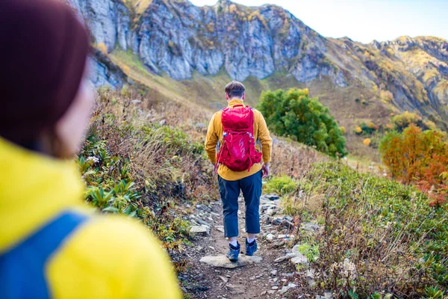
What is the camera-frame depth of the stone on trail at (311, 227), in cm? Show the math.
Opposite edges: (301, 224), (319, 228)
Actual size across the view ≈ 31.1 cm
Apparent size = sqrt((319 - 301)^2 + (228 - 224)^2) = 18 px
Focal length ≈ 290 px
Distance = focal length * actual size / apparent size = 290 * 31.1 / 18 = 501.1 cm
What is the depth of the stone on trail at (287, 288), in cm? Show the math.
Opposite edges: (279, 293), (295, 284)
Actual size across the view ≈ 22.0 cm
Apparent size = sqrt((295 - 279)^2 + (293 - 284)^2) = 18 px
Distance = focal length * actual size / apparent size = 290 * 22.0 / 18 = 354.4 cm
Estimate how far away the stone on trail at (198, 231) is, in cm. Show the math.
Opposite edges: (190, 228), (209, 231)
Actual size across the view ≈ 32.2 cm
Apparent size = sqrt((209 - 190)^2 + (231 - 228)^2) = 19 px
Distance = focal length * actual size / apparent size = 290 * 32.2 / 19 = 491.5 cm
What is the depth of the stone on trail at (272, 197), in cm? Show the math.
Opposite edges: (264, 197), (279, 197)
Actual size across the view ≈ 34.4 cm
Apparent size = 279 - 264 = 15 px
Distance = focal length * actual size / apparent size = 290 * 34.4 / 15 = 665.1 cm
